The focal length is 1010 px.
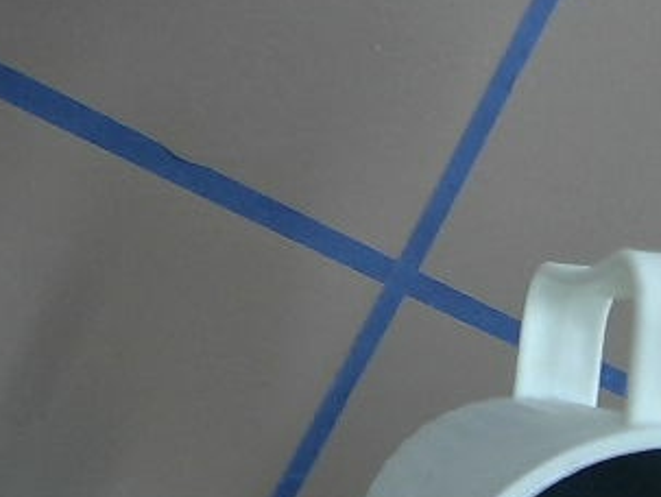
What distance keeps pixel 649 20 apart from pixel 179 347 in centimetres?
21.1

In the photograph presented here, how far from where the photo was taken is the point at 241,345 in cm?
35.9

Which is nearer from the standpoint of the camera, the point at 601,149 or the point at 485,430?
the point at 485,430

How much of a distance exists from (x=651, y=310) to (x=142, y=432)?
22.9cm

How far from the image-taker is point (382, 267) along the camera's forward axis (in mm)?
369

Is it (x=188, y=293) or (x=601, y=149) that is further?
(x=601, y=149)

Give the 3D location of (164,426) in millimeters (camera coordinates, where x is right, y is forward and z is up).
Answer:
(-57, 357, -61)

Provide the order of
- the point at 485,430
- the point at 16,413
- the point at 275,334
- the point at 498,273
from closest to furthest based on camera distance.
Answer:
the point at 485,430 → the point at 16,413 → the point at 275,334 → the point at 498,273

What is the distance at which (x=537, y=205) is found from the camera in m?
0.385

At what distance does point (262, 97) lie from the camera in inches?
13.18

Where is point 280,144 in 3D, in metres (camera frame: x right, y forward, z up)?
(-0.017, 0.342, 0.035)

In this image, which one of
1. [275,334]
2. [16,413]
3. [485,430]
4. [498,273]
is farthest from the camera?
[498,273]

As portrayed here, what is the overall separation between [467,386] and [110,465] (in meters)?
0.137

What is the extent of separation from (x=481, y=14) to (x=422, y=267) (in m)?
0.094

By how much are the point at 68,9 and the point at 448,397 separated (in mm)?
203

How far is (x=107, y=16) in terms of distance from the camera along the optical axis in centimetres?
30.9

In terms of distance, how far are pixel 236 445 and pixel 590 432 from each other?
0.226 m

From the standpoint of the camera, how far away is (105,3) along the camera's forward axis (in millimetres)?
308

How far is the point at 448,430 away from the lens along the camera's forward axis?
0.676 ft

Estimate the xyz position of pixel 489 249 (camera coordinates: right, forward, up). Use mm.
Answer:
(60, 384, 0)

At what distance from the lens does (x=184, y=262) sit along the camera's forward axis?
34.3 cm

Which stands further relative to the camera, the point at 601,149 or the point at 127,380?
the point at 601,149

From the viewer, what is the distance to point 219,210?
34.1cm
